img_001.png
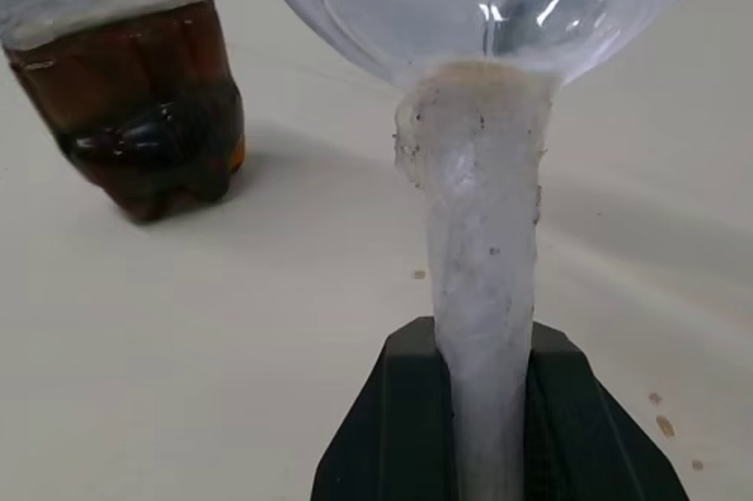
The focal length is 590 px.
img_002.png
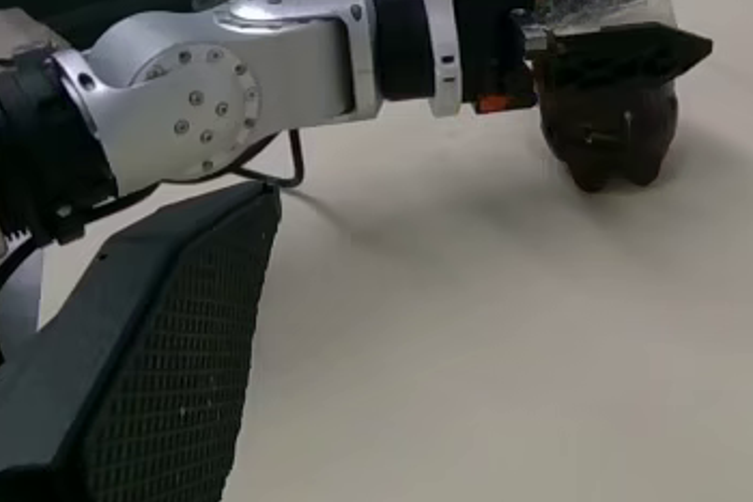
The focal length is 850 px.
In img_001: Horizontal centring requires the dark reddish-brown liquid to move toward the right.
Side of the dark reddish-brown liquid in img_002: right.
